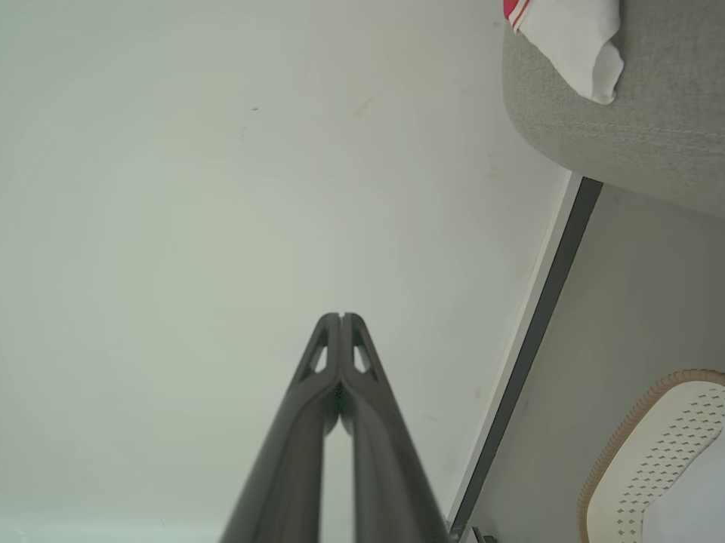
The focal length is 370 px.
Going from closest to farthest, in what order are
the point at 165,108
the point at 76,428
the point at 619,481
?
the point at 619,481, the point at 165,108, the point at 76,428

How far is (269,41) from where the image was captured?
539 mm

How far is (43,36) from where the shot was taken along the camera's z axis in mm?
500

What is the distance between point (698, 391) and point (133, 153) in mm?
779

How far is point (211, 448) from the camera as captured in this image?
811 mm

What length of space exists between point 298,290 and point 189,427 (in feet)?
1.390

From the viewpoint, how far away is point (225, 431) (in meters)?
0.797

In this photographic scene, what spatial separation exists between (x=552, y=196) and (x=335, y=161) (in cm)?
38.1

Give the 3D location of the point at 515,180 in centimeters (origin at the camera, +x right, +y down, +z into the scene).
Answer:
(25.7, -15.3, 65.0)

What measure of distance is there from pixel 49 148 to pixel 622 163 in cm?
73.3

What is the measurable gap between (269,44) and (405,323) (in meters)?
0.517

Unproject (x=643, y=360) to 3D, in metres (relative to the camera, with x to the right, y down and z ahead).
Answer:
(0.422, 0.133, 0.556)

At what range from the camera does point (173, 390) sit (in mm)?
743

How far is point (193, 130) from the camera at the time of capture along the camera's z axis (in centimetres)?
57.0

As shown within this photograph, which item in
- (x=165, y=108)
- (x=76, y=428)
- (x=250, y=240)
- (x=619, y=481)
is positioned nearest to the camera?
(x=619, y=481)

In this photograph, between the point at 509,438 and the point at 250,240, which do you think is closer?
the point at 250,240

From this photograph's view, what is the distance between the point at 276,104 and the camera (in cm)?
57.0

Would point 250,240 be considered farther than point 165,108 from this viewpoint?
Yes

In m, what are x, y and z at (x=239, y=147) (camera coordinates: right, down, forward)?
(-0.195, -0.194, 0.586)

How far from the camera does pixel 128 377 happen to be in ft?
2.361

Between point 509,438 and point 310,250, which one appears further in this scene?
point 509,438

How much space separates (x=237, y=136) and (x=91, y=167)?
240mm

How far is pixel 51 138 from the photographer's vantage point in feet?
1.800
